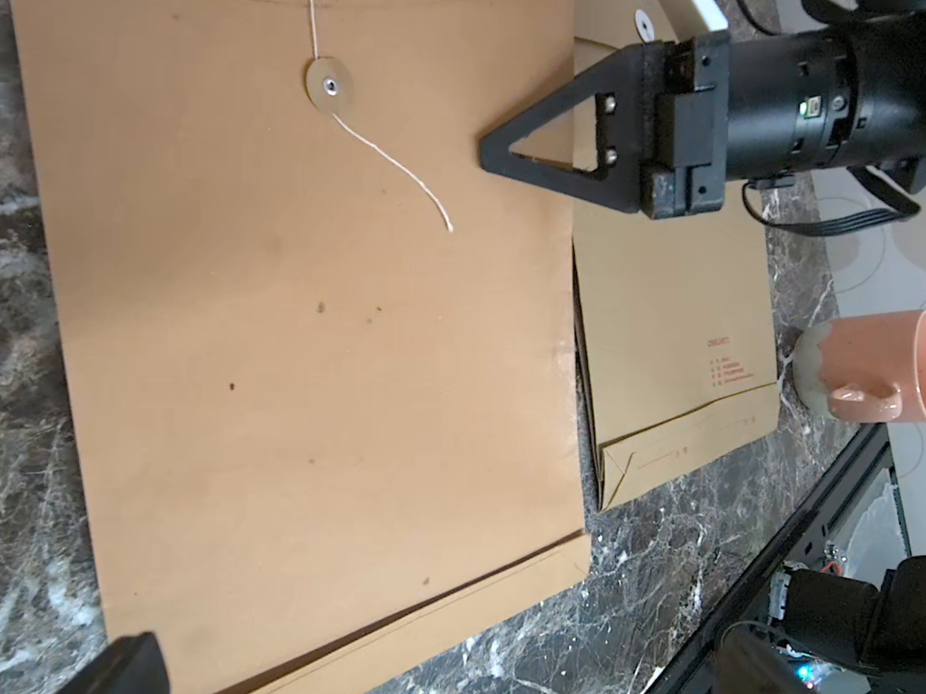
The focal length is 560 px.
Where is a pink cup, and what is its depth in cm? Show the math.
Position in the image: (880, 367)
Endpoints: (870, 315), (870, 423)
Size in pixels = 423 - 315 = 108 px
Real size ≈ 9.0 cm
Distance from the camera = focal length × real size / size in pixels = 560 × 9.0 / 108 = 46.7 cm
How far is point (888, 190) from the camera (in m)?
0.256
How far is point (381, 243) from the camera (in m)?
0.271
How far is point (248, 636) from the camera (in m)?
0.227
